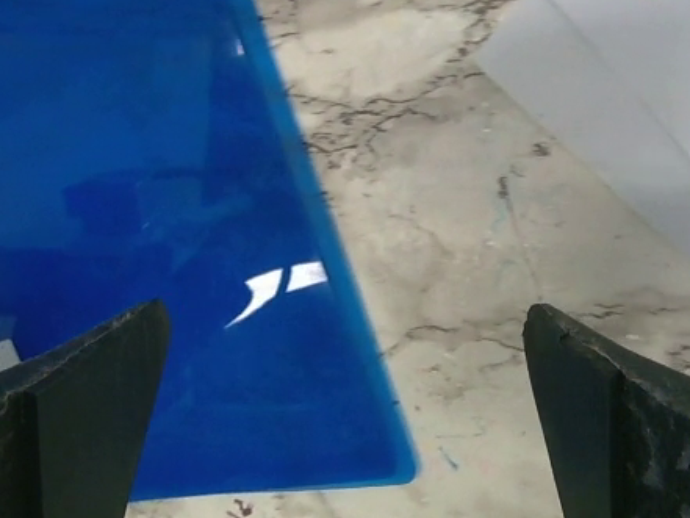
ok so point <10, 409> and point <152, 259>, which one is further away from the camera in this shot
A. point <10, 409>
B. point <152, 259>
B.

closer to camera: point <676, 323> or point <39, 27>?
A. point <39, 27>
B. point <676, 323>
B.

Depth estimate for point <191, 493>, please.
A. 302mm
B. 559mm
A.

